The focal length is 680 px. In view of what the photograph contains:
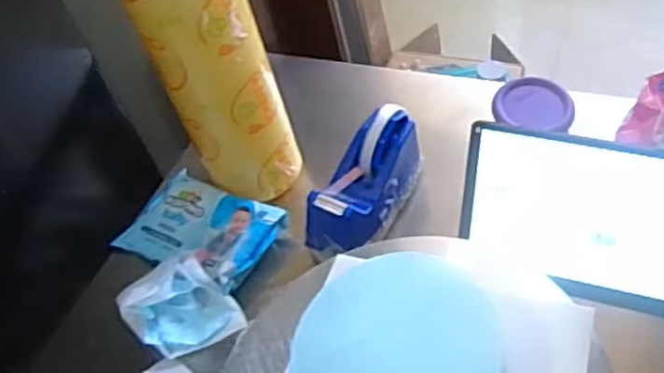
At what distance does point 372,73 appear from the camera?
43.01 inches

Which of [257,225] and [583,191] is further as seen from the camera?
[257,225]

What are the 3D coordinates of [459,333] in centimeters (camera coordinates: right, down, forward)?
(8.0, 8.8, 42.4)

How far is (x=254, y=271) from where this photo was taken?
78.3 cm

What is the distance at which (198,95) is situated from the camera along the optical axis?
70.5 centimetres

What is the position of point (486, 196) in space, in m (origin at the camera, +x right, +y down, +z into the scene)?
(0.162, 0.010, 0.697)

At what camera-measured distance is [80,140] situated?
124.1cm

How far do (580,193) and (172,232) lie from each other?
442 millimetres

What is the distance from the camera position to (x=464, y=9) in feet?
7.02

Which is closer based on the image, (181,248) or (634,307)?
(634,307)

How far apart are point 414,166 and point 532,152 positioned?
150mm

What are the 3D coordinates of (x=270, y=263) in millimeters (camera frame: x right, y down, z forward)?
(-63, 81, 799)

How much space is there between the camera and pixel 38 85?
3.107 feet

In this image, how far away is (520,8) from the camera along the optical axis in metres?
2.10

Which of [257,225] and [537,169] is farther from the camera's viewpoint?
[257,225]

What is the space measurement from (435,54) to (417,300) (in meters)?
1.16

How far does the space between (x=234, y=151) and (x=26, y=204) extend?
0.36 meters

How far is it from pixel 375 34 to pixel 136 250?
0.77m

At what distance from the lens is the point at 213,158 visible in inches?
30.67

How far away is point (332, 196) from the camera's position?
717 mm

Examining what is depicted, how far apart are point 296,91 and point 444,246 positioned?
0.47m
